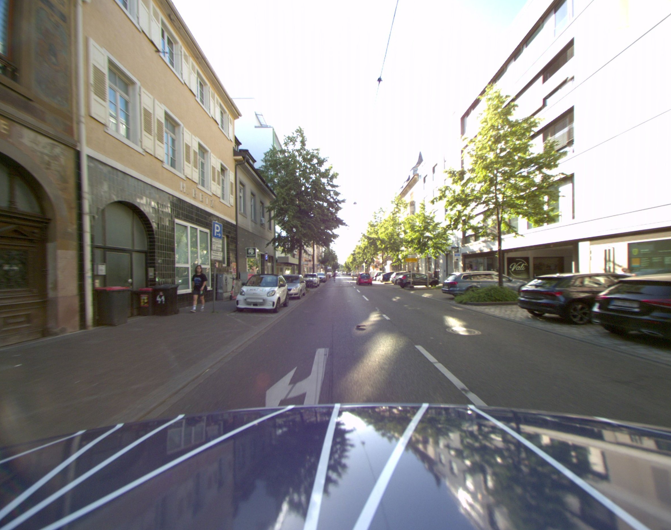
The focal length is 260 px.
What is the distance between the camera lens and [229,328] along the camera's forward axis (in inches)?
313

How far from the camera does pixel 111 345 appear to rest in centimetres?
587

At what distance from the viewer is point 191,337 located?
265 inches

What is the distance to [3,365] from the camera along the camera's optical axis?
458 cm

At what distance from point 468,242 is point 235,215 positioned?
21918 millimetres

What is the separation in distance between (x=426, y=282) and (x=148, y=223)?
854 inches

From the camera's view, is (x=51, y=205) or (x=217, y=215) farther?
(x=217, y=215)

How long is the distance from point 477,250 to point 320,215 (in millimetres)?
14631

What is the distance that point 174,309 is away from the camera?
9.00m

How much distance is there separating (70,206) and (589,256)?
20387 millimetres

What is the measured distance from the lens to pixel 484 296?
39.4 ft

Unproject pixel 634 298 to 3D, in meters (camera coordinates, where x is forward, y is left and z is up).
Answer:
(5.25, -6.12, -0.69)

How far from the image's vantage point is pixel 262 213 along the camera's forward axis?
2321 centimetres

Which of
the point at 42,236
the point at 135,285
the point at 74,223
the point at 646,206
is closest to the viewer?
the point at 42,236

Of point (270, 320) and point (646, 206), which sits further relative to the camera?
point (646, 206)

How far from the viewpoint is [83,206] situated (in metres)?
6.60

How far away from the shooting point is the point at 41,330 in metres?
5.86

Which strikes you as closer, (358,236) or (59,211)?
(59,211)

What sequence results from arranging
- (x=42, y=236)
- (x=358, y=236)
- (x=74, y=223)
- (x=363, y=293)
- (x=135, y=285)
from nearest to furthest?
(x=42, y=236)
(x=74, y=223)
(x=135, y=285)
(x=363, y=293)
(x=358, y=236)

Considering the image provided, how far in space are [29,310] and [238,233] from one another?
11558 millimetres

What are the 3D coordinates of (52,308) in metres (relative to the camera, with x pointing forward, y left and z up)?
(5.93, 6.43, -0.99)

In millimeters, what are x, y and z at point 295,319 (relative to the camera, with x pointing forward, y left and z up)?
(9757, 1500, -2046)

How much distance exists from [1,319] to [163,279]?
4.45 m
